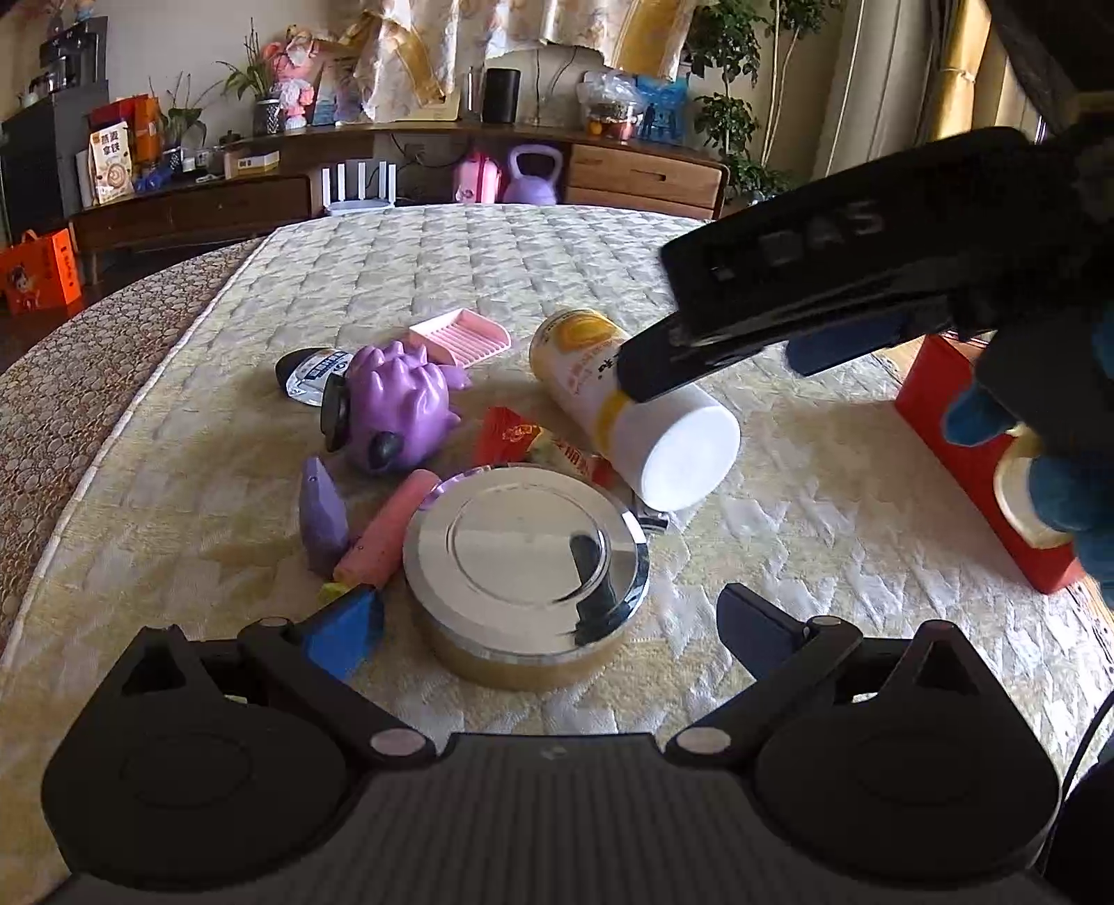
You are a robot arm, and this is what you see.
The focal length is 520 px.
Q1. The round metal tin — how wide is it in reality?
A. 0.072 m B. 0.041 m C. 0.023 m D. 0.013 m
A1. A

Q2. Report the depth value at the round metal tin.
A. 0.277 m B. 0.152 m
A2. B

Q3. Range to the red box?
A. 0.245 m B. 0.530 m C. 1.145 m
A3. A

